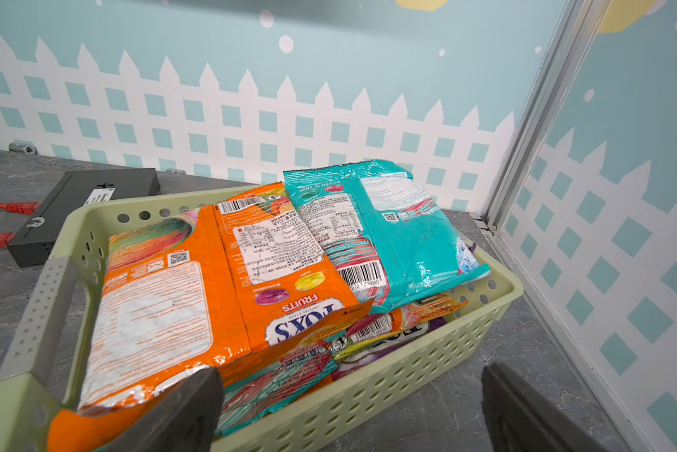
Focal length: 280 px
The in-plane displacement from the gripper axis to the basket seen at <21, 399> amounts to 0.135 meters left and 0.020 meters down.
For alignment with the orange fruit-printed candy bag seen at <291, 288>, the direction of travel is left.
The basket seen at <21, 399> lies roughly 0.136 meters from the fingertips.
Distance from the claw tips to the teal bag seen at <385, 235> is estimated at 0.137 meters.
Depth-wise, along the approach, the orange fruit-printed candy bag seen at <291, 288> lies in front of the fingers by 0.073 meters.
